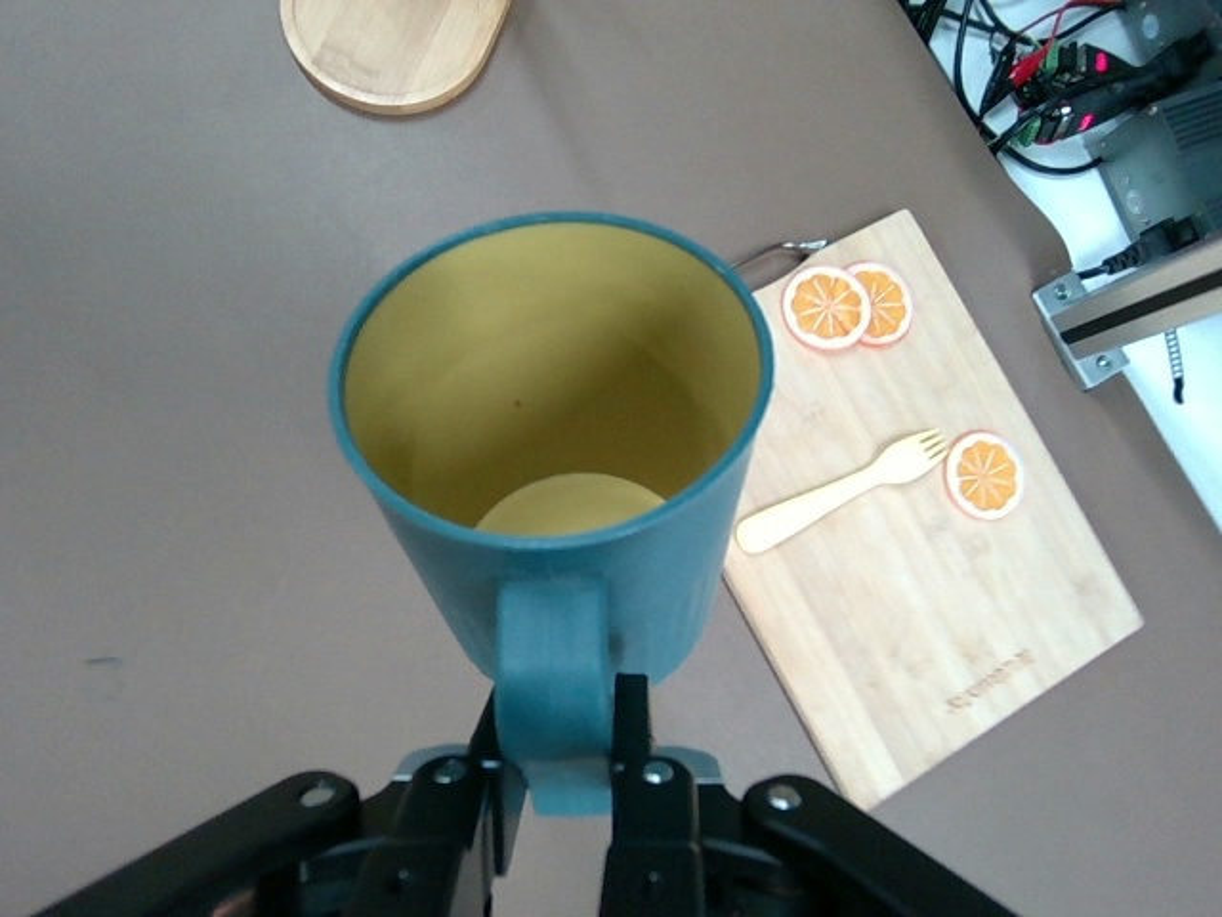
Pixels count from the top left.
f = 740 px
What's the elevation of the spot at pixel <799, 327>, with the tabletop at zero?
2.0 centimetres
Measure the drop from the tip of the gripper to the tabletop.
30.5 centimetres
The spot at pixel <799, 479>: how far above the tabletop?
1.6 centimetres
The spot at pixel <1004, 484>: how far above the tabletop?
1.6 centimetres
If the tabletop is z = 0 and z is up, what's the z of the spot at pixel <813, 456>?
1.6 centimetres
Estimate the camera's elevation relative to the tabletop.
47.5 centimetres
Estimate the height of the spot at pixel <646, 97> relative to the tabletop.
0.0 centimetres
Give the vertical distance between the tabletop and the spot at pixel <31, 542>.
0.0 centimetres
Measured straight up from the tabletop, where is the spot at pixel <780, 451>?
1.6 centimetres
